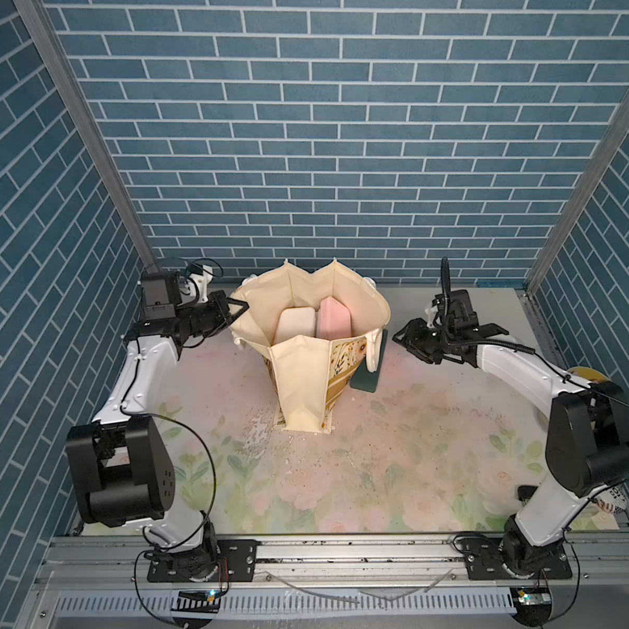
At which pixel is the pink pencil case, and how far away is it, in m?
(334, 317), 0.929 m
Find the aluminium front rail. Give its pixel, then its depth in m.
(72, 579), 0.743 m
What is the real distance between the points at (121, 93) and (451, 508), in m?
1.14
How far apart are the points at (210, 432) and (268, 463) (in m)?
0.17
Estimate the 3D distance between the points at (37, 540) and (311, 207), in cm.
94.3
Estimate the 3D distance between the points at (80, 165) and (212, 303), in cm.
47.6
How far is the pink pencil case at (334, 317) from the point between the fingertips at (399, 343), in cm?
16.9
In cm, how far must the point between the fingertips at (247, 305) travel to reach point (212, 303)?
10.5
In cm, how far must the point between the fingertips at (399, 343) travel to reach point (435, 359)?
10.7
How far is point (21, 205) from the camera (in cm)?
70.1
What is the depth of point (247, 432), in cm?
92.5
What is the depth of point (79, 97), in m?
0.82
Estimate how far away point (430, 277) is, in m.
1.25
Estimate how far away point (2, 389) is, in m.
0.66
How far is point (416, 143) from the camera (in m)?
0.92
